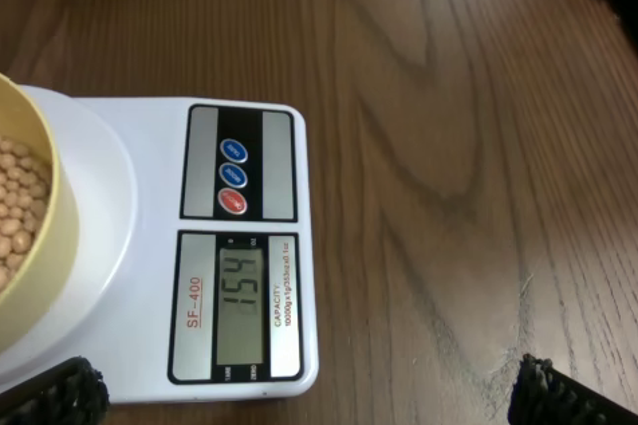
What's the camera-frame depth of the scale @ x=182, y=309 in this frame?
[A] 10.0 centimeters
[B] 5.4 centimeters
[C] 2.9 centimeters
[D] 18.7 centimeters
[D] 18.7 centimeters
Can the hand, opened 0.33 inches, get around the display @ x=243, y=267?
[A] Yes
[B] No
[B] No
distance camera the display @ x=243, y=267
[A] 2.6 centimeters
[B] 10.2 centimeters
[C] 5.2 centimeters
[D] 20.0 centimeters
[D] 20.0 centimeters
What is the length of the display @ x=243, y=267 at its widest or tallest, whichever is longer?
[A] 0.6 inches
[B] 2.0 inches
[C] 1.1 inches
[B] 2.0 inches
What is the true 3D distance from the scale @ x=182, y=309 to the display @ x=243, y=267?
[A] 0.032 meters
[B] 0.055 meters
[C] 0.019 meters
[A] 0.032 meters
